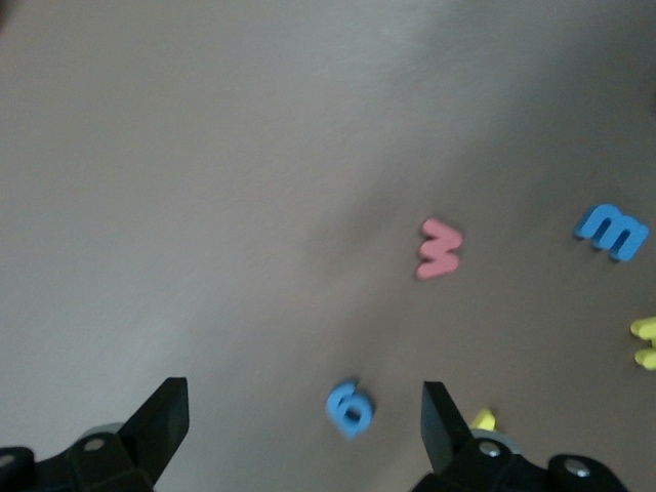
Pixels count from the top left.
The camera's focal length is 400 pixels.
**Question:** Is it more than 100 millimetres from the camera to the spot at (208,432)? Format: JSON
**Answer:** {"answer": true}

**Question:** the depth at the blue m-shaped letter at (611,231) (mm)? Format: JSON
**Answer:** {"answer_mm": 241}

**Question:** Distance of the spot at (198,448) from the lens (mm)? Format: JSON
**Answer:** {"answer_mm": 272}

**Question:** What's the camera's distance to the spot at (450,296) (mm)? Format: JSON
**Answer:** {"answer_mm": 256}

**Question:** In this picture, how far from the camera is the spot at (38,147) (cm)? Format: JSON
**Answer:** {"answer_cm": 24.8}

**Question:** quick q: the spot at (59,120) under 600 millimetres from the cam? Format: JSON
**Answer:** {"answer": true}

